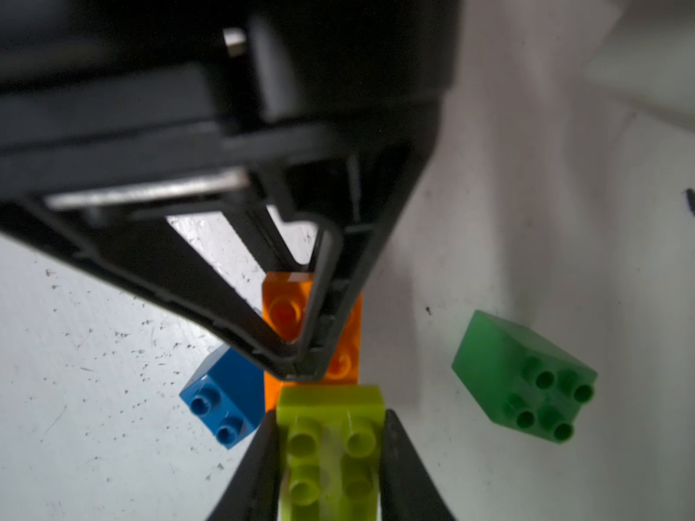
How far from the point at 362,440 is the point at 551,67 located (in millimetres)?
157

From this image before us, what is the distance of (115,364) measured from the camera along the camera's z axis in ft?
0.46

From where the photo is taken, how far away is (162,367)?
14.3cm

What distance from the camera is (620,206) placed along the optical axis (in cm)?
14.7

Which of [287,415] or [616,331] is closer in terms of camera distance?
[287,415]

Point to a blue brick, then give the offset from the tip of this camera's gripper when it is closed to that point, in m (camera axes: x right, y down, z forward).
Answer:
(224,401), offset (-0.045, 0.005, 0.023)

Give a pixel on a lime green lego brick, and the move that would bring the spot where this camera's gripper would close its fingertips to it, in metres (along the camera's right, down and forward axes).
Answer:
(331,405), offset (0.002, -0.013, -0.016)

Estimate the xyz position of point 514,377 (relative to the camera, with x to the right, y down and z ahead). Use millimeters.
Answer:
(64, 42, 118)

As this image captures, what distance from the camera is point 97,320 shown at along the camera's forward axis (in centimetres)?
13.6

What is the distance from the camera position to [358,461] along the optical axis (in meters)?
0.08

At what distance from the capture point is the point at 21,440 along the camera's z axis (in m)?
0.14

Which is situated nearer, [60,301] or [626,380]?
[60,301]

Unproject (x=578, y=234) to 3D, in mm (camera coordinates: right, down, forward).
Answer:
(109, -12, 148)

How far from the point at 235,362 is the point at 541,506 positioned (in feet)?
0.63

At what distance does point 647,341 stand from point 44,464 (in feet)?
1.07

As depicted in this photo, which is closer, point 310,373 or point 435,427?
point 310,373

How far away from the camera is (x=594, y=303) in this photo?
15.6cm

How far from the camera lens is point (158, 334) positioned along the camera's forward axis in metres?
0.14

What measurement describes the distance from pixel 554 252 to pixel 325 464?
13.7cm

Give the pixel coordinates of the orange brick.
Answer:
(282, 305)
